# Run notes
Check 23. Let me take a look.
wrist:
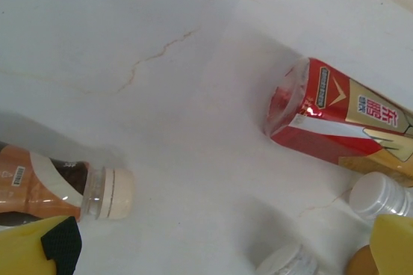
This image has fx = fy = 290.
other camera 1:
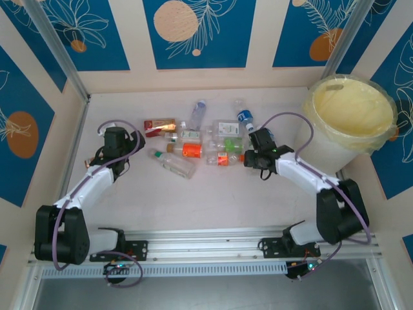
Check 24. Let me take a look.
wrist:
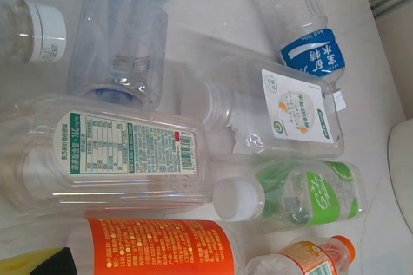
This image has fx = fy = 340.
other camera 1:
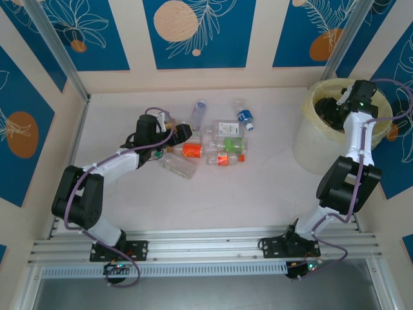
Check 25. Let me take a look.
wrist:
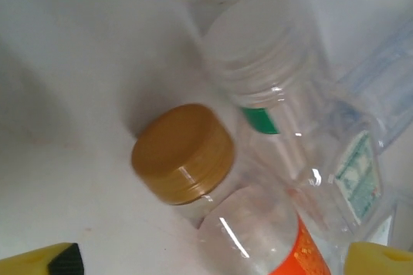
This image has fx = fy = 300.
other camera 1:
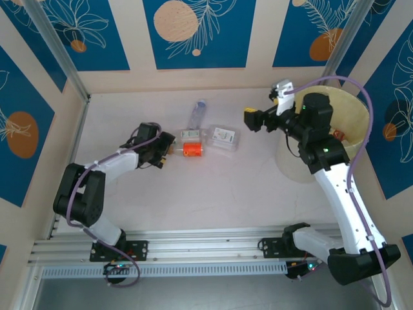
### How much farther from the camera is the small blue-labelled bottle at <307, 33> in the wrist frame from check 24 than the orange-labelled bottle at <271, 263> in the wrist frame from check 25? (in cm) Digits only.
22.8

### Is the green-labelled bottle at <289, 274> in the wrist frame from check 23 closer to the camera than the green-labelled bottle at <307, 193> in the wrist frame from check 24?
yes

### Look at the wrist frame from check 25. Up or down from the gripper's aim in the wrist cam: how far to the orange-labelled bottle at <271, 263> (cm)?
down: 3.6

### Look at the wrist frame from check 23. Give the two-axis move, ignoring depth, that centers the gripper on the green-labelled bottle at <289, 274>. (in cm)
right: 4.2, down: 9.2

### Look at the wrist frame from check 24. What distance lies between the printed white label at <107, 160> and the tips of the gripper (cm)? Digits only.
9.8

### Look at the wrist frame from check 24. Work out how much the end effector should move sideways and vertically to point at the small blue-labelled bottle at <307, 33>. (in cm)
right: 7.0, up: 1.4

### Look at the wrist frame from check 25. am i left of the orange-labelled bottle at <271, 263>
yes

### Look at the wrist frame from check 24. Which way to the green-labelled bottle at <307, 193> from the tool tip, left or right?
right

